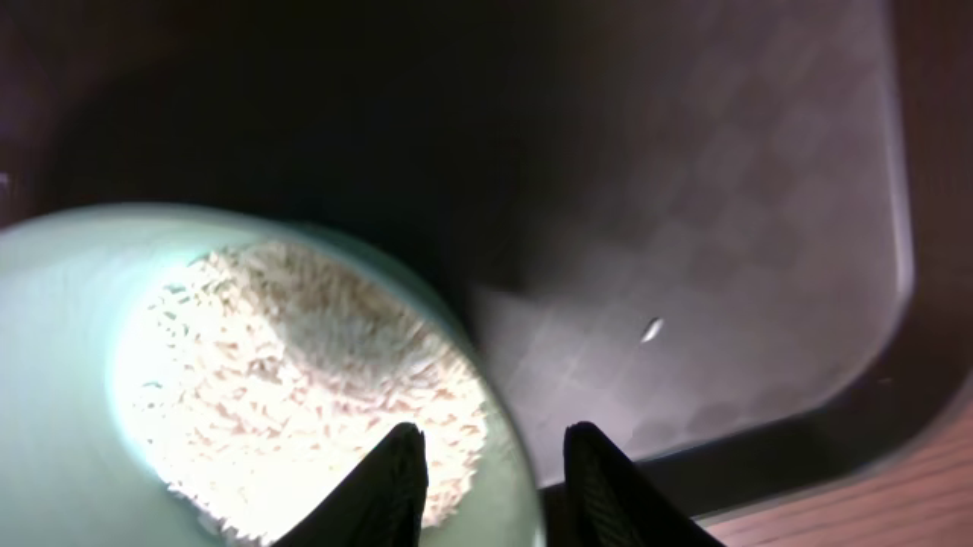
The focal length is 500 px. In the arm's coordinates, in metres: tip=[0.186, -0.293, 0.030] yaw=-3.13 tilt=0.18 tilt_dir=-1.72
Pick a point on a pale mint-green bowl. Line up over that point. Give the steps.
Pale mint-green bowl: pixel (85, 499)
Spot straight below the gripper: (483, 385)
Error right in the image ≈ -0.094 m
Error up in the image ≈ -0.025 m
Image right, in the arm's axes = (cos(yaw), sin(yaw)) = (cos(-3.13), sin(-3.13)) = (-1.000, -0.012)
Image up, in the arm's axes = (-sin(yaw), cos(yaw)) = (0.012, -1.000)
Move = error right * image right + error up * image up = -0.094 * (-1.000, -0.012) + (-0.025) * (0.012, -1.000) = (0.094, 0.026) m
New position = tip + move = (0.186, -0.293) + (0.094, 0.026) = (0.280, -0.267) m
Length of the move = sqrt(0.094^2 + 0.026^2) = 0.098 m
Lined up to begin with (within 0.02 m)? 0.098 >= 0.02, so no
